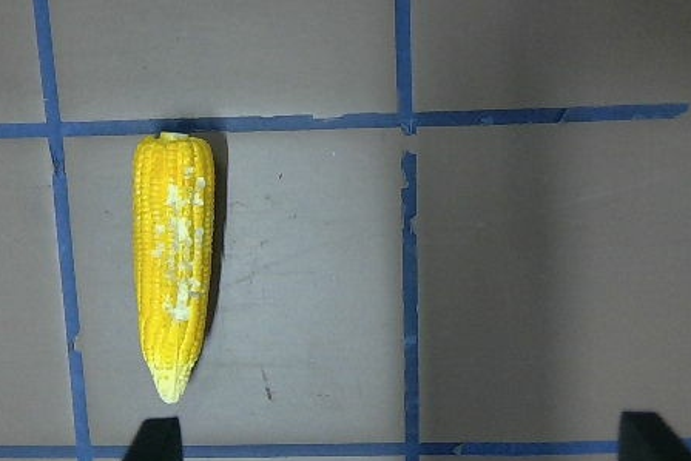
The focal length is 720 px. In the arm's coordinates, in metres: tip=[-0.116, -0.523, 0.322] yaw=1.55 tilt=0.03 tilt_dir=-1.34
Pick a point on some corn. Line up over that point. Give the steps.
Corn: at (171, 165)
Where the gripper would land: (373, 201)
Offset right in the image ≈ -0.127 m
Offset up in the image ≈ 0.032 m
Image right, in the arm's axes = (cos(yaw), sin(yaw)) = (cos(1.55), sin(1.55)) = (0.021, 1.000)
Image up, in the arm's axes = (-sin(yaw), cos(yaw)) = (-1.000, 0.021)
Move = offset right × image right + offset up × image up = -0.127 × (0.021, 1.000) + 0.032 × (-1.000, 0.021) = (-0.035, -0.126) m
Target = tip + move = (-0.116, -0.523) + (-0.035, -0.126) = (-0.151, -0.649) m
Length of the move = √((-0.035)² + (-0.126)²) = 0.131 m
Lined up before the move (within 0.02 m)? 0.131 ≥ 0.02, so no
